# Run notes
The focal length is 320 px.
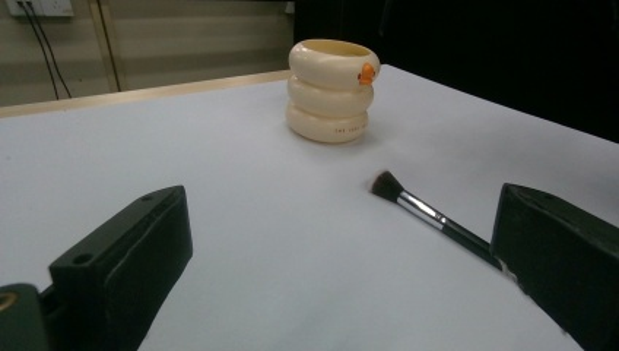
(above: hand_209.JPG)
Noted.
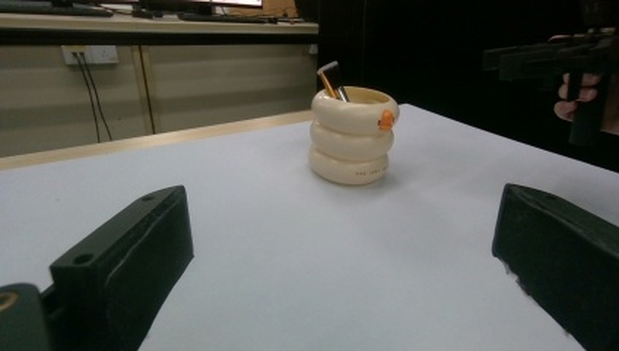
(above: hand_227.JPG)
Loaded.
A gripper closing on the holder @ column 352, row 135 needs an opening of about 9.6 cm.
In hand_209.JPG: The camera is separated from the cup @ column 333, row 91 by 33.2 cm.
